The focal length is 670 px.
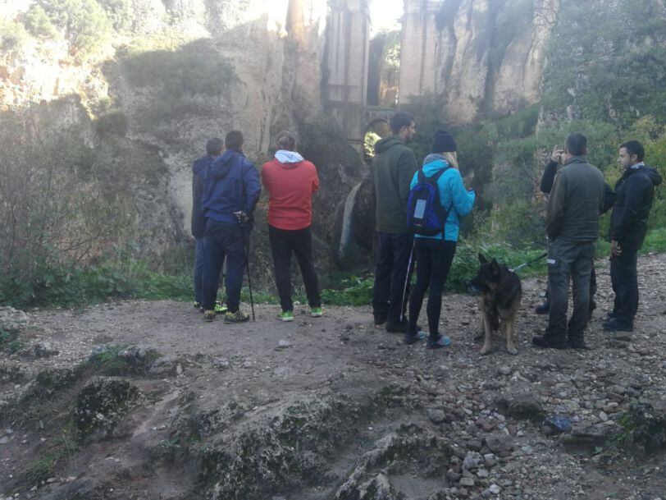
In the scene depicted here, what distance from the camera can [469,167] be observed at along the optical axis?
1763 inches

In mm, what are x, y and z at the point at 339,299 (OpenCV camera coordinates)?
(85, 656, 8873)

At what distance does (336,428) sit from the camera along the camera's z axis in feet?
14.8

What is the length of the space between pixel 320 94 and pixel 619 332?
130 feet

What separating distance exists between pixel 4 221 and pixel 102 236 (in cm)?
182

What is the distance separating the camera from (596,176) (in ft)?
19.0

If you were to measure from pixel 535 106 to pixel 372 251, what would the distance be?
61.9 feet

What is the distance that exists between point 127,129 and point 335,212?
1281 cm

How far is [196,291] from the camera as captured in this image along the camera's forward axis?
791 centimetres

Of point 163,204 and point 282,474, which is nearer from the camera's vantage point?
point 282,474

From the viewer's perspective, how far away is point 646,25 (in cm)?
2810

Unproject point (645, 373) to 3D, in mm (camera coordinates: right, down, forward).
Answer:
(2536, 1007, 5292)

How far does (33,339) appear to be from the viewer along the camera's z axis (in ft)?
21.5

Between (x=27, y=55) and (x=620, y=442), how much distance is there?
2291cm

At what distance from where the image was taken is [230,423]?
15.1ft

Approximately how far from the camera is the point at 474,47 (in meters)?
51.8

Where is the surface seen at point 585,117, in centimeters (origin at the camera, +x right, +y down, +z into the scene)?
(1001, -524, 2596)

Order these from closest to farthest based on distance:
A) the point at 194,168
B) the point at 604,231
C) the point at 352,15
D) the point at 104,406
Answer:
the point at 104,406 → the point at 194,168 → the point at 604,231 → the point at 352,15

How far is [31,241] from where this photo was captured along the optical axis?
7.91 m

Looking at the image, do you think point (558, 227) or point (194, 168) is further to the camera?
point (194, 168)

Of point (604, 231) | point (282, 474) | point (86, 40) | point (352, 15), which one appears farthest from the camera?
point (352, 15)

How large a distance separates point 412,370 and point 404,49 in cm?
5162

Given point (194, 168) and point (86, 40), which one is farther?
point (86, 40)
